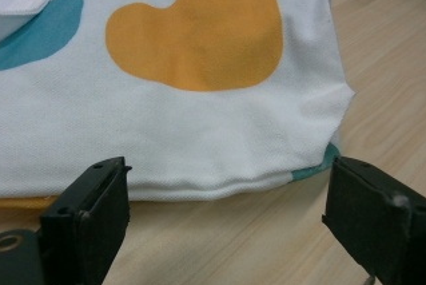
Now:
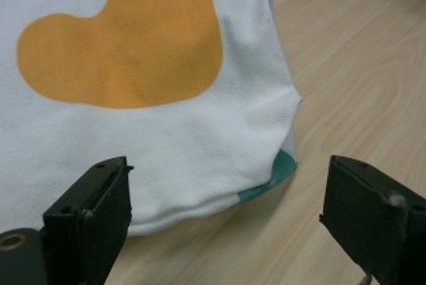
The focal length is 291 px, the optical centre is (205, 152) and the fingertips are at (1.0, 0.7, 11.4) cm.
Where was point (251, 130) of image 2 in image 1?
[306, 117]
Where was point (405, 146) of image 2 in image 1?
out of view
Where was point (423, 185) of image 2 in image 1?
out of view
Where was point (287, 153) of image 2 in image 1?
[334, 144]
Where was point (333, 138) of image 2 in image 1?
[375, 137]
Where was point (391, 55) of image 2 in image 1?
out of view
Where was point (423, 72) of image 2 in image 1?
out of view
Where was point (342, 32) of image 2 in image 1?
[388, 40]
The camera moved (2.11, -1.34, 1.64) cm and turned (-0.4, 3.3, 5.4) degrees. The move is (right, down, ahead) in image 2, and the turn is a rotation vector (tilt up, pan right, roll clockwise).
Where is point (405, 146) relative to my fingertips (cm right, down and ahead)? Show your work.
In image 1: out of view, so can't triangulate
Depth ~ 19.8 cm
Right of the camera = (x - centre x) * depth / focal length = (405 - 205) * 19.8 / 291 = 13.6 cm
Down from the camera = (y - centre y) * depth / focal length = (146 - 152) * 19.8 / 291 = -0.4 cm
From the fingertips = (right, down, depth) - fingertips = (13.6, -0.4, 19.8) - (1.0, 0.7, 11.4) = (12.6, -1.1, 8.4) cm
Between the fingers? no
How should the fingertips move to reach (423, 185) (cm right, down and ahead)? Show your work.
In image 1: out of view, so can't triangulate
Depth ~ 18.0 cm
Right of the camera ~ 13.7 cm
Down from the camera ~ 2.0 cm
From the fingertips = (right, down, depth) - fingertips = (13.7, 2.0, 18.0) - (1.0, 0.7, 11.4) = (12.7, 1.3, 6.6) cm
Between the fingers? no
